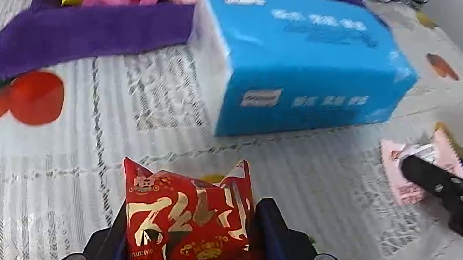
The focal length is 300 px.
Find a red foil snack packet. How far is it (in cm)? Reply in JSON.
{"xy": [186, 226], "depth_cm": 9.0}
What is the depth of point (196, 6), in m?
0.196
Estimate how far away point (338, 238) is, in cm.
15.2
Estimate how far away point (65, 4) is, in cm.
20.7
